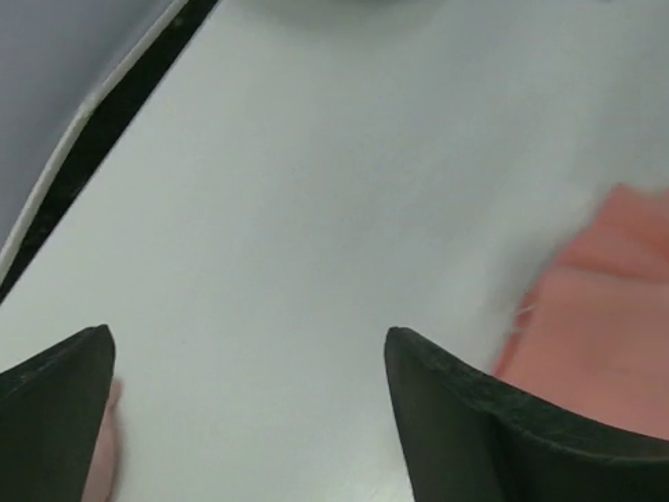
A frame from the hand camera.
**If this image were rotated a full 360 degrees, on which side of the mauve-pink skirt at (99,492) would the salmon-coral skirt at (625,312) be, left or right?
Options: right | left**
right

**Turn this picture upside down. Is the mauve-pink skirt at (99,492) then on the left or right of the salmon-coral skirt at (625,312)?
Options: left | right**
right

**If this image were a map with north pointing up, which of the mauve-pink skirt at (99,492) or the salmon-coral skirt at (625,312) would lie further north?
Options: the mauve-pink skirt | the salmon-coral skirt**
the salmon-coral skirt

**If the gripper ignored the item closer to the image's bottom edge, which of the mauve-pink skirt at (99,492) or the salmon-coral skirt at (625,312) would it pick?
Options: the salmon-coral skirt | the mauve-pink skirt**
the salmon-coral skirt

